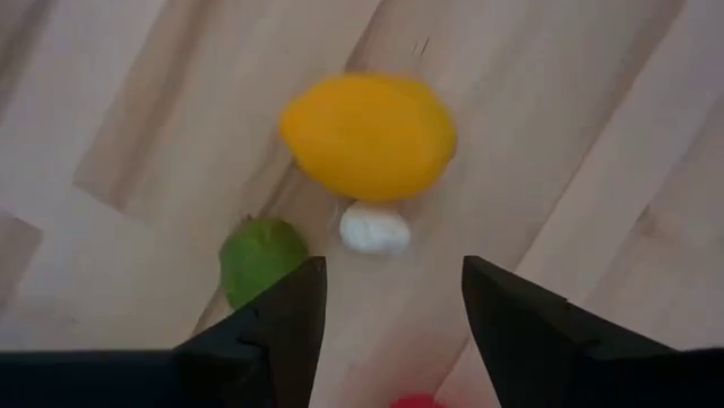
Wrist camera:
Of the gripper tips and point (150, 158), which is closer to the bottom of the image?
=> The gripper tips
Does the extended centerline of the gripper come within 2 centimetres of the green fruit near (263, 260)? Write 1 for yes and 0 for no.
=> 0
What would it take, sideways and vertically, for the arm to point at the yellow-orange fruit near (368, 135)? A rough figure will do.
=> Left: 1 centimetre and up: 3 centimetres
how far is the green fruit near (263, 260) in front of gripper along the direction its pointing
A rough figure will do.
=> About 5 centimetres
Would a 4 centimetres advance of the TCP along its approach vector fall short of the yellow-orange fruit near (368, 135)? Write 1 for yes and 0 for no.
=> 1
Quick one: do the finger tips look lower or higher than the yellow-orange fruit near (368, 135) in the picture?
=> Lower
